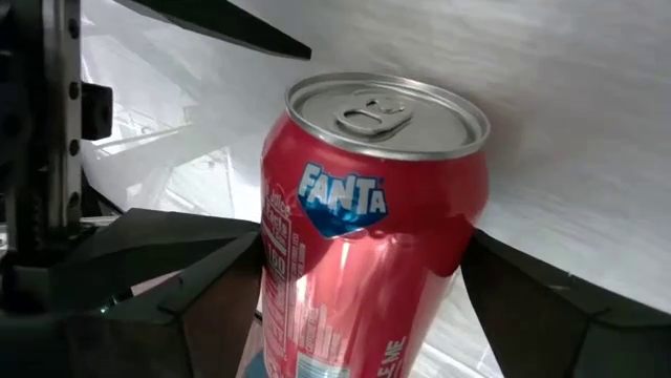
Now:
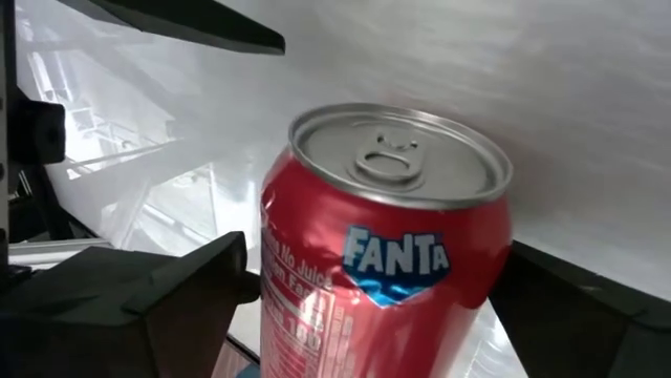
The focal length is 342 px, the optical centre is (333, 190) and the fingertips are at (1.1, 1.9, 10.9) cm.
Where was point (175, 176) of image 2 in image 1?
[193, 159]
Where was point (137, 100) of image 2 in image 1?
[160, 87]
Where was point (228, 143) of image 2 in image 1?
[243, 127]
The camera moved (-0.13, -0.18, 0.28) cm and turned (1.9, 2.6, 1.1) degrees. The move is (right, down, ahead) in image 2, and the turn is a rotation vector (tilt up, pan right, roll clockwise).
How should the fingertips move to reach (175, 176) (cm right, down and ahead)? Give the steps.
In image 1: (193, 159)
Lens distortion: small
Without the rotation = (193, 159) rotated by (-1.9, -2.6, -1.1) degrees = (174, 173)
Shift in y = 173 - 176 = -3 px, too small to triangulate
Depth by eye ≈ 21.6 cm
Right of the camera = (x - centre x) × depth / focal length = (175 - 333) × 21.6 / 342 = -10.0 cm
Down from the camera = (y - centre y) × depth / focal length = (176 - 190) × 21.6 / 342 = -0.9 cm
From the fingertips = (right, down, depth) - fingertips = (-10.0, -0.9, 21.6) - (1.1, 1.9, 10.9) = (-11.1, -2.8, 10.7) cm
Would the fingertips close on that exact spot? no
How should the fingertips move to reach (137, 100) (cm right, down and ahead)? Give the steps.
In image 1: (160, 87)
Lens distortion: small
Without the rotation = (160, 87) rotated by (-1.9, -2.6, -1.1) degrees = (140, 100)
Shift in x = 140 - 137 = 3 px, too small to triangulate
Depth by eye ≈ 20.5 cm
Right of the camera ≈ -11.9 cm
Down from the camera ≈ -5.4 cm
From the fingertips = (right, down, depth) - fingertips = (-11.9, -5.4, 20.5) - (1.1, 1.9, 10.9) = (-13.0, -7.3, 9.6) cm
Would the fingertips close on that exact spot? no
